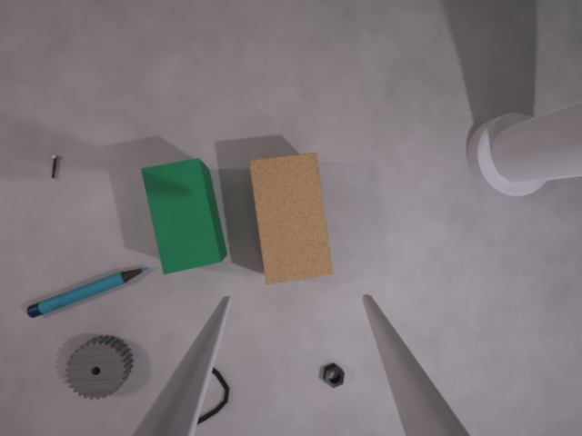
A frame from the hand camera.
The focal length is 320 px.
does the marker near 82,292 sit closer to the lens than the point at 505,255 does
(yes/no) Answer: yes
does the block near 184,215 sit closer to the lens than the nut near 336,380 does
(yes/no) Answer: yes
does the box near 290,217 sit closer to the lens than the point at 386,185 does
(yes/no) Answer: yes
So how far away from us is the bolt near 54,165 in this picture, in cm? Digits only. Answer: 30.4
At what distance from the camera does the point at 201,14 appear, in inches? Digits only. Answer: 12.7
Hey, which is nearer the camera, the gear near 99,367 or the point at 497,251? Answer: gear near 99,367
